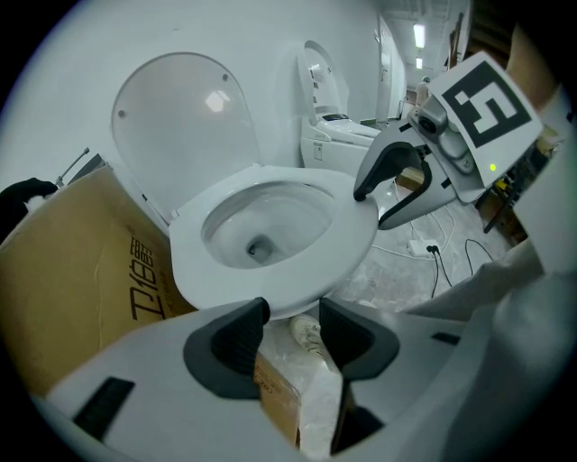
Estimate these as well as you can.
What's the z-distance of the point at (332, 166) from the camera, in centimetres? Its depth is about 72.9 centimetres.
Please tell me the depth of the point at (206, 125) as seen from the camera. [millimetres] The camera is 274 millimetres from the point at (206, 125).
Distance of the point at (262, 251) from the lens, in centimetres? The camera is 56.2 centimetres from the point at (262, 251).
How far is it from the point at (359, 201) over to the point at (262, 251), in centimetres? About 45.8 centimetres apart.
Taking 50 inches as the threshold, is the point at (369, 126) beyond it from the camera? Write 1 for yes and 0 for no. 1
